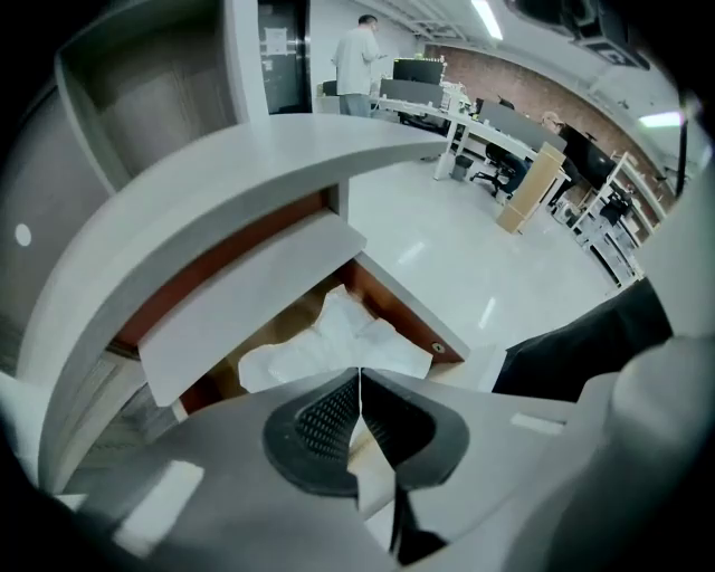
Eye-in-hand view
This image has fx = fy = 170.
What's the range from the camera to the flat grey panel @ (240, 307) in millimetres? Answer: 84
What distance separates the surface at (442, 391) from the camera in millimetres? Answer: 66
Of the two, the surface at (236, 251) and the surface at (475, 145), which is closest to the camera? Answer: surface at (236, 251)
Depth reading at the surface at (501, 230) in millimetres? Answer: 1257
